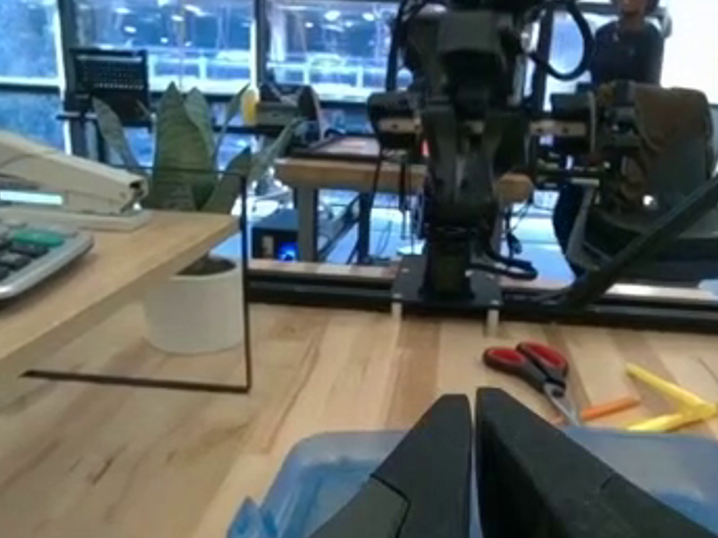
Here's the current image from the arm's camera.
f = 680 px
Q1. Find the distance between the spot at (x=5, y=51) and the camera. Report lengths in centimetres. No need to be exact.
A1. about 436 centimetres

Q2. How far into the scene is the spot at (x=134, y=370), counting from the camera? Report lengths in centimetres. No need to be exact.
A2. about 60 centimetres

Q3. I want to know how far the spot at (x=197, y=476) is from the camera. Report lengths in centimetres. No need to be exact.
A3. about 44 centimetres

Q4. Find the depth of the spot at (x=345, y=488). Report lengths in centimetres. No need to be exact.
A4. about 43 centimetres

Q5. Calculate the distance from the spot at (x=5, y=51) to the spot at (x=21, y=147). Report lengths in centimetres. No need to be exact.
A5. about 453 centimetres

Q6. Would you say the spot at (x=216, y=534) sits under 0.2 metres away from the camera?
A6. no

